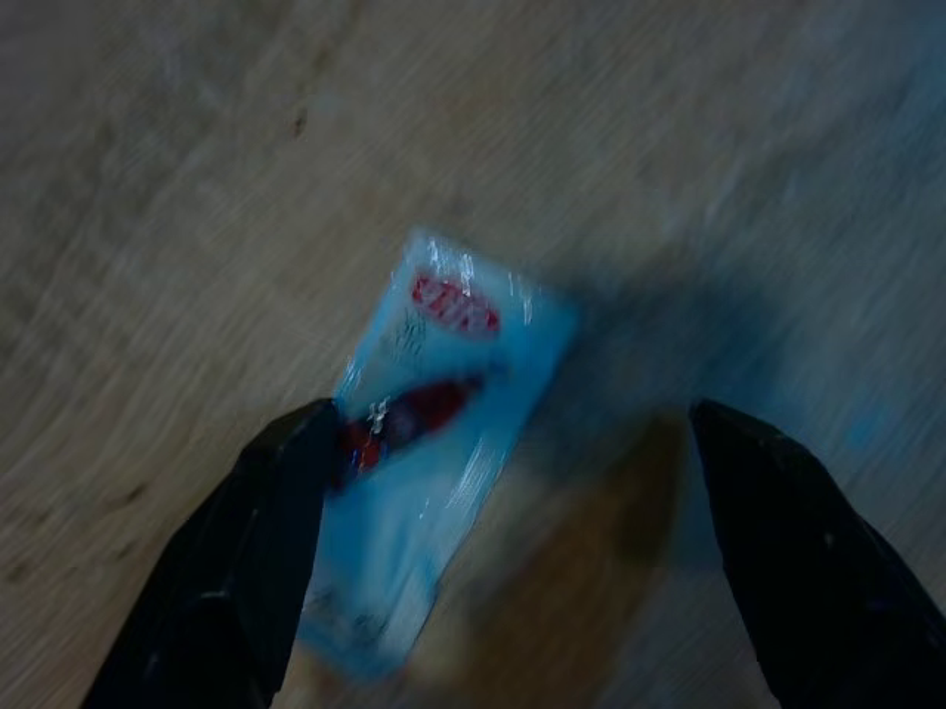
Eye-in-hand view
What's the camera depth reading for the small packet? ~114 mm
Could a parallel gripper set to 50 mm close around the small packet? yep
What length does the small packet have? ~79 mm
